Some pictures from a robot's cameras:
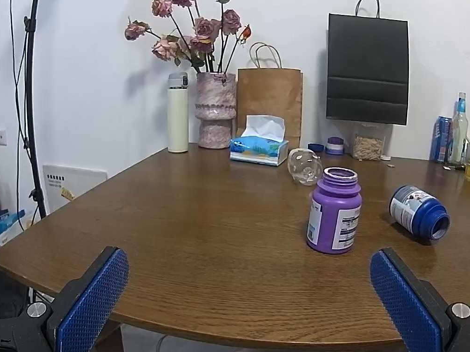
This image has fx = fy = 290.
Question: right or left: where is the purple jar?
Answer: right

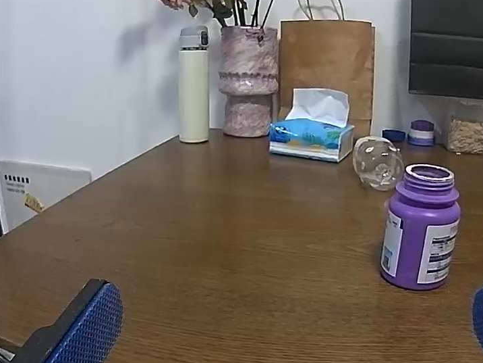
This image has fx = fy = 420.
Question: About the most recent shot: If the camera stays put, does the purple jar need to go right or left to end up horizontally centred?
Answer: left

